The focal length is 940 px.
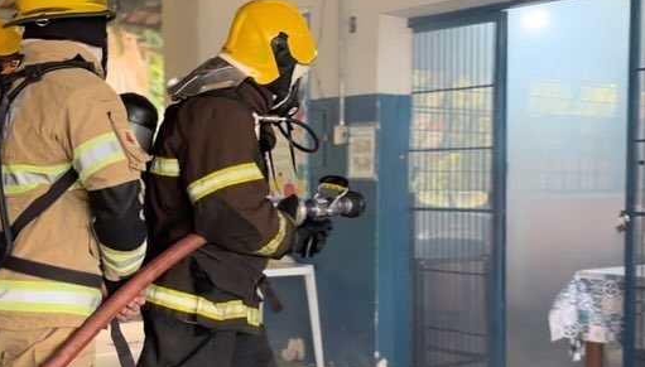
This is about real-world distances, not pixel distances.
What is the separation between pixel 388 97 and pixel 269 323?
1862mm

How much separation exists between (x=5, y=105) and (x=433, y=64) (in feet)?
11.4

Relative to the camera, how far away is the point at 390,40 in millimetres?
5735

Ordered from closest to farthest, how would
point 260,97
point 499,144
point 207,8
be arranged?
point 260,97 → point 499,144 → point 207,8

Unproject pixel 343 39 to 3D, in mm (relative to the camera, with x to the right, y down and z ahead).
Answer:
(131, -891, 5895)

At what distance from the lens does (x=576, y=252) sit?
8073mm

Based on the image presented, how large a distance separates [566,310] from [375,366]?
1.32 meters

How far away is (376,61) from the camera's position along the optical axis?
5674 mm

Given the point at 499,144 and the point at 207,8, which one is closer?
the point at 499,144

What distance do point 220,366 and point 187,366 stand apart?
11cm

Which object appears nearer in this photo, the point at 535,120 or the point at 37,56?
the point at 37,56

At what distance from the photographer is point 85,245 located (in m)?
2.59

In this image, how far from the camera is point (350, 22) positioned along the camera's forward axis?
231 inches

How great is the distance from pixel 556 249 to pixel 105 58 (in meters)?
5.86

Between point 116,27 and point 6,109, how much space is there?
23.3ft

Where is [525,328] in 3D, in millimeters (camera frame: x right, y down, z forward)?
(1653, 1183, 7650)

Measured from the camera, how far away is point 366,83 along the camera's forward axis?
575 centimetres

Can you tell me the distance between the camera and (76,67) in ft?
8.61

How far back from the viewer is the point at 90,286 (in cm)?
259

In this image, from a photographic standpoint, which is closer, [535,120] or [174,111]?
[174,111]

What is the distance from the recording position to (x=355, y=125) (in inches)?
229

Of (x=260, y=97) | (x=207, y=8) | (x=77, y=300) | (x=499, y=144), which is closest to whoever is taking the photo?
(x=77, y=300)

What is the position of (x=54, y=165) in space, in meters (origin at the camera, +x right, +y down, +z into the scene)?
(-0.73, -0.05, 2.54)
